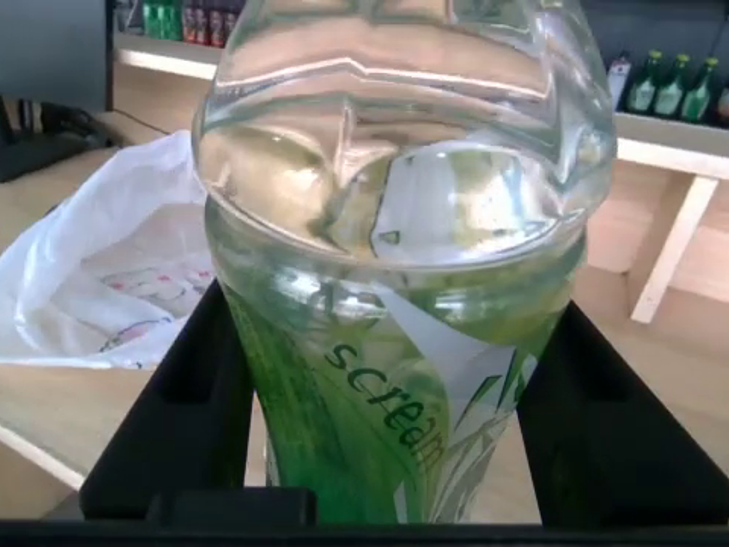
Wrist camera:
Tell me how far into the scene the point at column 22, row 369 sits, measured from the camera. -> 38.1 centimeters
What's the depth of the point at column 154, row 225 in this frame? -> 57.2 centimeters
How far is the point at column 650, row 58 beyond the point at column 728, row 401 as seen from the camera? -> 123.3 centimeters
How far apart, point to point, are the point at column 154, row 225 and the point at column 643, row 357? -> 52.6 centimeters
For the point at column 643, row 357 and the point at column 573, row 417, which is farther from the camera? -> the point at column 643, row 357
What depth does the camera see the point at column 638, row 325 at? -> 51.4 centimeters
